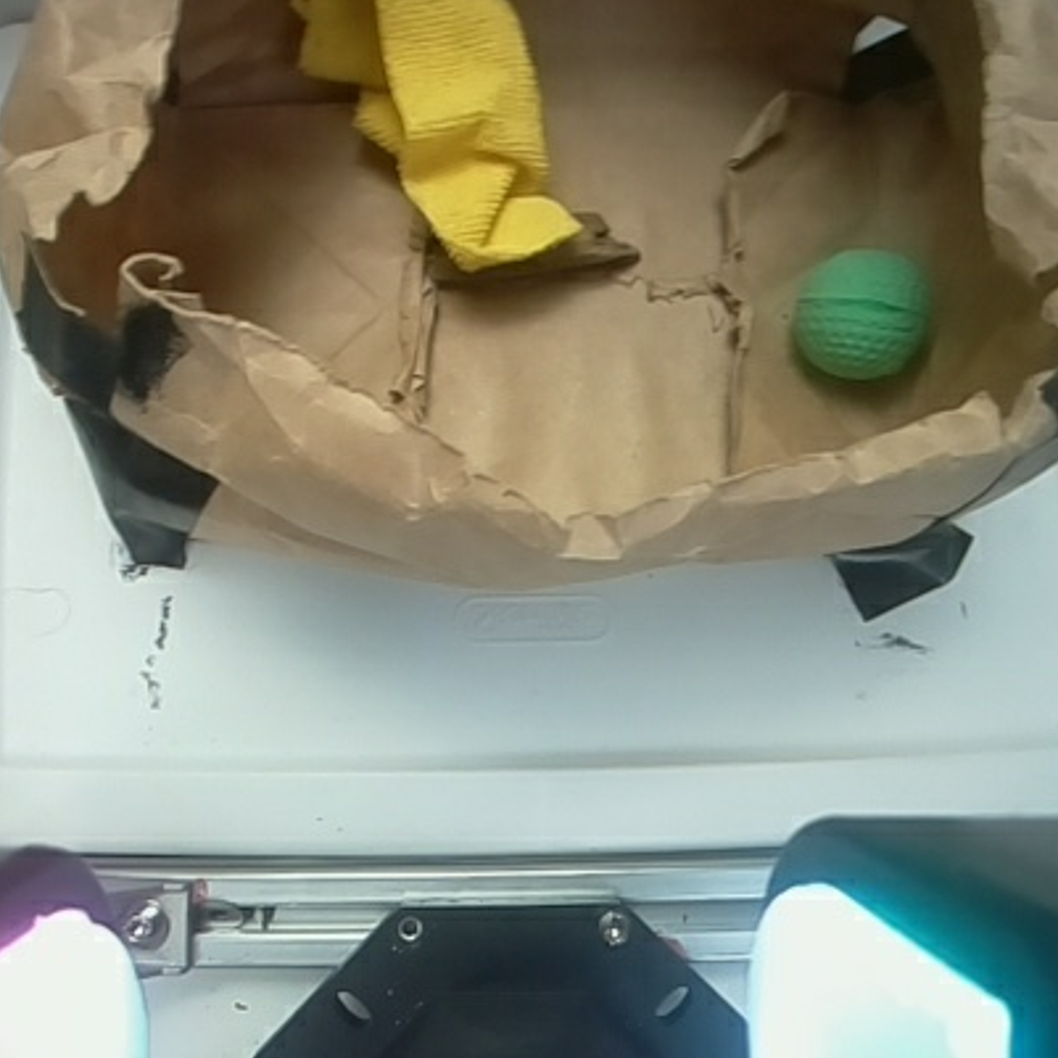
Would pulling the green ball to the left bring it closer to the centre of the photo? yes
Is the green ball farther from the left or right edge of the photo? left
